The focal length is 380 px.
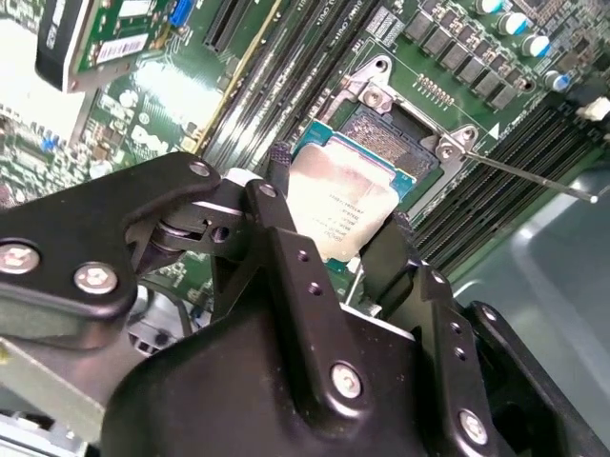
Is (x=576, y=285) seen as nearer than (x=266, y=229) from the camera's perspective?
No

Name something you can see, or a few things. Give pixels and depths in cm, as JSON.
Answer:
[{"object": "cpu", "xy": [337, 204], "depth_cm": 14.3}]

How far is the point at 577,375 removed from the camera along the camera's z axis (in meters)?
0.148

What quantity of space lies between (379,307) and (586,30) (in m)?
0.150

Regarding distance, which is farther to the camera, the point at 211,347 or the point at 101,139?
the point at 101,139

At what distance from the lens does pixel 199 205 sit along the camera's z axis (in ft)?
0.322

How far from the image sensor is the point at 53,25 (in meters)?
0.108

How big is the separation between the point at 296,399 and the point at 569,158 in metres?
0.196

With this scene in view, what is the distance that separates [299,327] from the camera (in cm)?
6.7

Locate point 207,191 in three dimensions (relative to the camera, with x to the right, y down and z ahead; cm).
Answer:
(-2.6, -0.9, 10.1)

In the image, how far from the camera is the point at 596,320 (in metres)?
0.154

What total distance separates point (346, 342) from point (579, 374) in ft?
0.441

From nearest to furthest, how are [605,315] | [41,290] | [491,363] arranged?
[41,290]
[491,363]
[605,315]

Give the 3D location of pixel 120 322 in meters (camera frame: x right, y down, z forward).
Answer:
(-0.030, 0.016, 0.061)

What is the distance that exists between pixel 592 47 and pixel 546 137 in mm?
41

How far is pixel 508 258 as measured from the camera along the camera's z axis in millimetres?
211

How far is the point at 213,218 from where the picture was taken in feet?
0.333

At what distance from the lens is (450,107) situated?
0.593 ft
